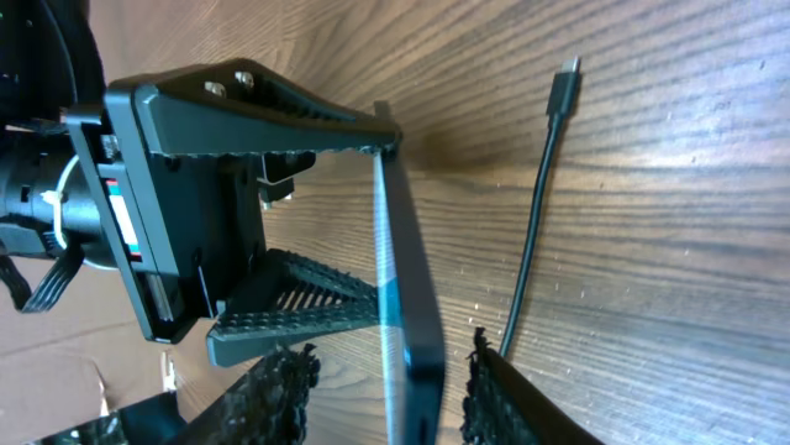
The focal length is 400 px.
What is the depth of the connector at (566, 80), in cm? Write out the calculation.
Actual size ~ 2.8 cm
Edges: (558, 117), (572, 59)
Size in pixels = sqrt((572 - 558)**2 + (117 - 59)**2) = 60 px
Distance = focal length * actual size / size in pixels = 400 * 2.8 / 60 = 18.7 cm
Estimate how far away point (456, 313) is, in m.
0.255
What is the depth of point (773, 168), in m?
0.144
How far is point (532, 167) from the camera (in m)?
0.207
